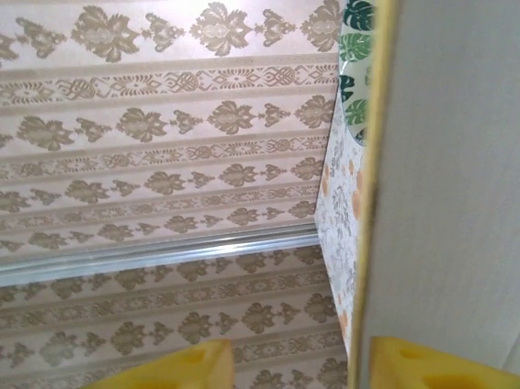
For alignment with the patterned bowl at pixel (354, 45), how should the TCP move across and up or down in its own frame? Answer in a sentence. It's 5.1 cm to the right and 7.8 cm up in the gripper's frame.
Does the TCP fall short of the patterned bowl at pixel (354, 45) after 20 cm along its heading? Yes
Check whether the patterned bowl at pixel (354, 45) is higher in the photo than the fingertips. Yes.
